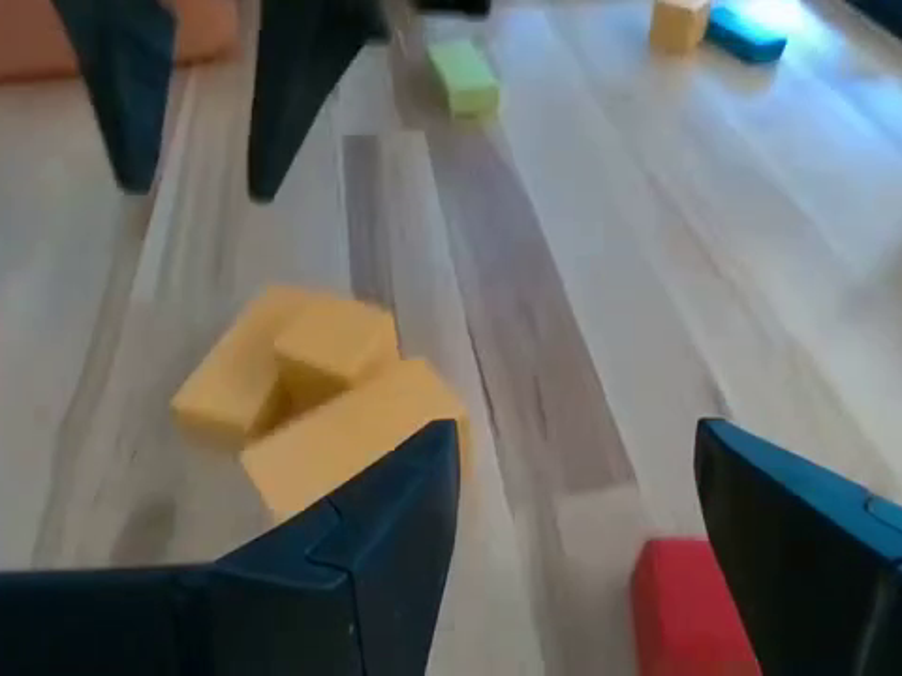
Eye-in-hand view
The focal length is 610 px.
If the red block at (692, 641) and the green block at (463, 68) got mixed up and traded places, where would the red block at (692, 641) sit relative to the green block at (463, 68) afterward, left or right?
Left.
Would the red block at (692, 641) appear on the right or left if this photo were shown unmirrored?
Right.
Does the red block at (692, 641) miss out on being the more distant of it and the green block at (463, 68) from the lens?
Yes.
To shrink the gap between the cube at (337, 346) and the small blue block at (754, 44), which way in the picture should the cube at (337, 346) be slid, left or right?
Right.
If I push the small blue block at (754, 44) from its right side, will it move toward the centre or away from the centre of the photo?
Toward the centre.
